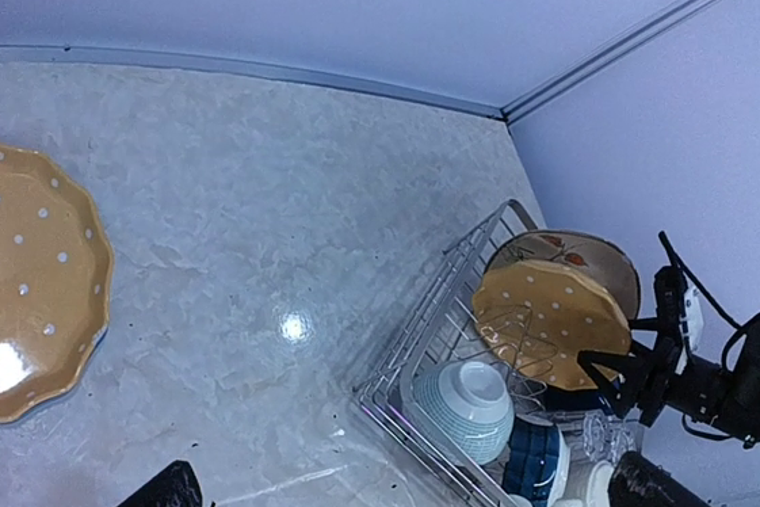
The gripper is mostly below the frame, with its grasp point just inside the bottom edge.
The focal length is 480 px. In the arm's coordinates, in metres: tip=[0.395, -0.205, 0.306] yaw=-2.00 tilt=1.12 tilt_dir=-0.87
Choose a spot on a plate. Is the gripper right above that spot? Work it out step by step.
Plate: pixel (37, 258)
Where the gripper would land: (139, 471)
Error right in the picture ≈ -0.107 m
Error up in the picture ≈ 0.129 m
Picture right, in the arm's axes = (cos(yaw), sin(yaw)) = (cos(-2.00), sin(-2.00)) = (-0.416, -0.909)
Picture up, in the arm's axes = (-sin(yaw), cos(yaw)) = (0.909, -0.416)
Move = error right × picture right + error up × picture up = -0.107 × (-0.416, -0.909) + 0.129 × (0.909, -0.416) = (0.162, 0.044) m
Target = tip + move = (0.395, -0.205) + (0.162, 0.044) = (0.557, -0.161) m
Length of the move = √(0.162² + 0.044²) = 0.168 m
Lined up (within 0.02 m)? 0.168 ≥ 0.02, so no
